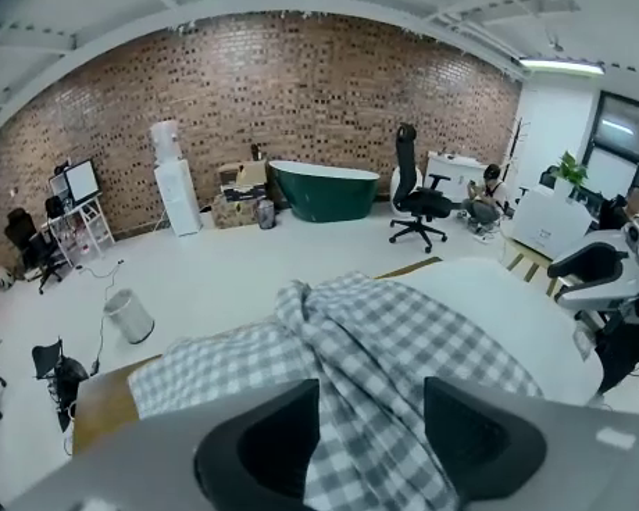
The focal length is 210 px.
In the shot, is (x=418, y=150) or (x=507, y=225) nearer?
(x=507, y=225)

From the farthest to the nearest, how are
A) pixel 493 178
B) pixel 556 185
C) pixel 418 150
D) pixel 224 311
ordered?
pixel 418 150, pixel 493 178, pixel 224 311, pixel 556 185

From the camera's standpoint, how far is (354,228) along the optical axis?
2.312m

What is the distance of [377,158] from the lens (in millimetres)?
2719

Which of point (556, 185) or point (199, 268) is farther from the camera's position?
point (199, 268)

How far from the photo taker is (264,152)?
246.1cm

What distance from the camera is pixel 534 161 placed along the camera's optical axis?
88.75 inches

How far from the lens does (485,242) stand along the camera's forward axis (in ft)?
6.695

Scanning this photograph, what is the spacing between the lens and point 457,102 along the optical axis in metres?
2.377

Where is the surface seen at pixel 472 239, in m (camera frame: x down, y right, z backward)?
(-0.233, 1.810, -2.104)

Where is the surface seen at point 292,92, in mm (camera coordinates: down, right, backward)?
(-1845, -386, -2159)

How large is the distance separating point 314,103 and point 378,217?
1.571 meters

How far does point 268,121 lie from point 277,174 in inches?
27.92

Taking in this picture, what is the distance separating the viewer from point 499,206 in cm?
215.6

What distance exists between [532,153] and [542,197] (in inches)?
134.03

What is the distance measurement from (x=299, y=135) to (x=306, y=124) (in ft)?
0.504

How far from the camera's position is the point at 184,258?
198.1cm
